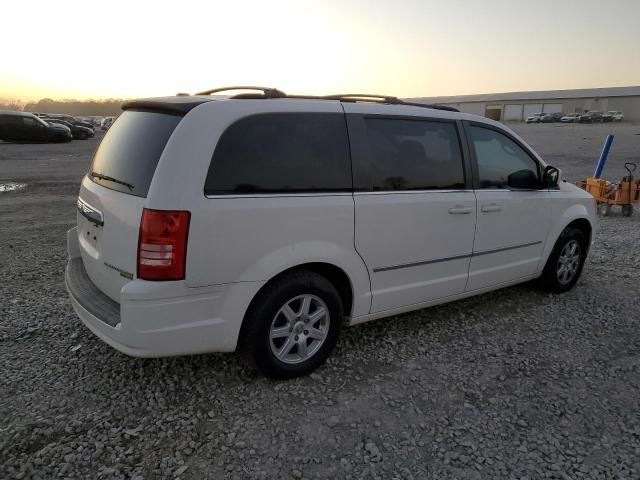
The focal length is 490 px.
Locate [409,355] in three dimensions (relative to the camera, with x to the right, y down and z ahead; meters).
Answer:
(0.67, 0.86, 3.61)

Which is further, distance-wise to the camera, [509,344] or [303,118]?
[509,344]

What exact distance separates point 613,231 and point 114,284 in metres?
7.72

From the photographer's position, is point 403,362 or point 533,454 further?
point 403,362

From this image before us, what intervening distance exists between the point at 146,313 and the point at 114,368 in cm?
94

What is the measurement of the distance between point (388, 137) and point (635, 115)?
286 feet

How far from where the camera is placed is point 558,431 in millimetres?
2791

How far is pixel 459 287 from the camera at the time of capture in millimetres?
3975

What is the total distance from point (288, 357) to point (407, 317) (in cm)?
148

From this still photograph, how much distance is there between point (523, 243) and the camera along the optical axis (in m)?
4.38

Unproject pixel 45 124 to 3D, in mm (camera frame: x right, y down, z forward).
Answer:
(-14586, -6137, 25797)

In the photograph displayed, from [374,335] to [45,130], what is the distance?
2709 centimetres

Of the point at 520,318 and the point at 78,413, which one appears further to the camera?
the point at 520,318

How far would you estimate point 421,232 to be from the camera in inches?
140

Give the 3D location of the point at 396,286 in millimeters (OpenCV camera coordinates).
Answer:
(559, 340, 3545)

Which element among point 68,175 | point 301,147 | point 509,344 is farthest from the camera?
point 68,175

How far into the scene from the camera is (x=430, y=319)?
425cm

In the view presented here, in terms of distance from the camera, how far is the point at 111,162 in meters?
3.13

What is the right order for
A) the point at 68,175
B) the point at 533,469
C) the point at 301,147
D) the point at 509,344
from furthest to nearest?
1. the point at 68,175
2. the point at 509,344
3. the point at 301,147
4. the point at 533,469

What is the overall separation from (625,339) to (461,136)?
2.13 m

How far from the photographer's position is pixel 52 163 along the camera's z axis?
17.0 metres

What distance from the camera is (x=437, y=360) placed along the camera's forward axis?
3549 mm

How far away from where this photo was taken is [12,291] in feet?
15.2
